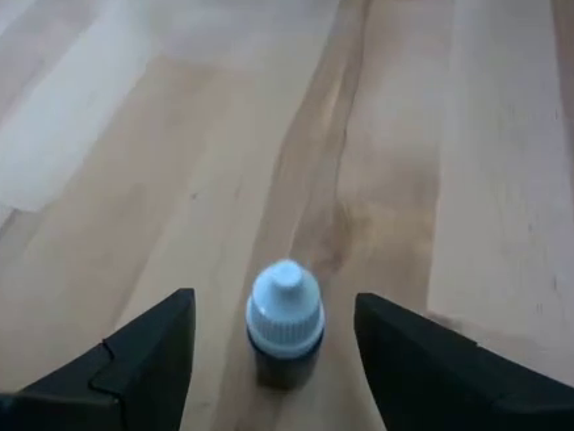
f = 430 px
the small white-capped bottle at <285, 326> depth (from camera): 0.089 m
